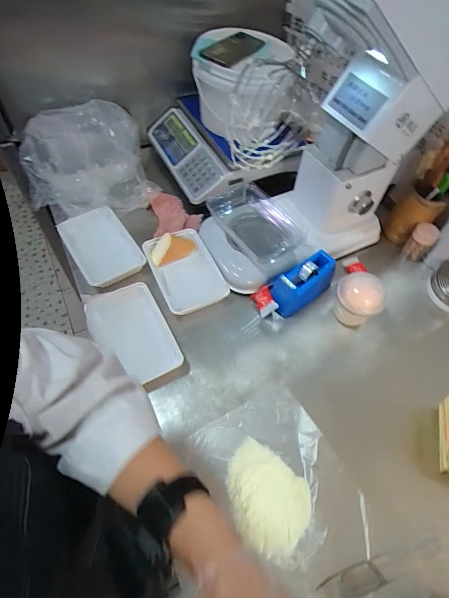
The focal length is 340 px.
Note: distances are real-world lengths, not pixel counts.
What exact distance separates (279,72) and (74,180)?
19.70 inches

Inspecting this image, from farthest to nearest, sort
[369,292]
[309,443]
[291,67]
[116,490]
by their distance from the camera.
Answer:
[369,292], [309,443], [291,67], [116,490]

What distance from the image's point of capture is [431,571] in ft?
1.559

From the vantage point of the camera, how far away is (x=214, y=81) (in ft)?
2.389

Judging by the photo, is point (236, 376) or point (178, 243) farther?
point (178, 243)

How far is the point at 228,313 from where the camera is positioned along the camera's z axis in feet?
2.331

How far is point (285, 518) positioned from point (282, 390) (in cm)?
19.5

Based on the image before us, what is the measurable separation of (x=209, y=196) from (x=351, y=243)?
1.124 ft

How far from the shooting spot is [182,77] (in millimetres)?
1013

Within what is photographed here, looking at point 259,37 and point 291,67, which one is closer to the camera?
point 291,67

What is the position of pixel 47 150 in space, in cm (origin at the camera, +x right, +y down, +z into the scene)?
(-37.6, -31.7, 72.6)

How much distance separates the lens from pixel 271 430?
58.0 centimetres

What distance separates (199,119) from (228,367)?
63.3 cm

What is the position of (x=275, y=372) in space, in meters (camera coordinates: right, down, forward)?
(0.095, 0.136, 0.631)

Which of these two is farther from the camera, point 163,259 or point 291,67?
point 163,259

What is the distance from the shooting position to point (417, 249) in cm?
78.4

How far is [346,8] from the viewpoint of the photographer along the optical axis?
17.12 inches

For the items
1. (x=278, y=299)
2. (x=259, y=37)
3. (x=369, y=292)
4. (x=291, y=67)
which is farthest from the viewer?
(x=259, y=37)

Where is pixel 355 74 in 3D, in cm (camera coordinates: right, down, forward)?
(23.2, -39.8, 60.3)

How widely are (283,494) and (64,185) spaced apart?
757mm

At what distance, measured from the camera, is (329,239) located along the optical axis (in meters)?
0.779

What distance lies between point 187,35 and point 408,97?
23.41 inches

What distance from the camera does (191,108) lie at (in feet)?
2.915
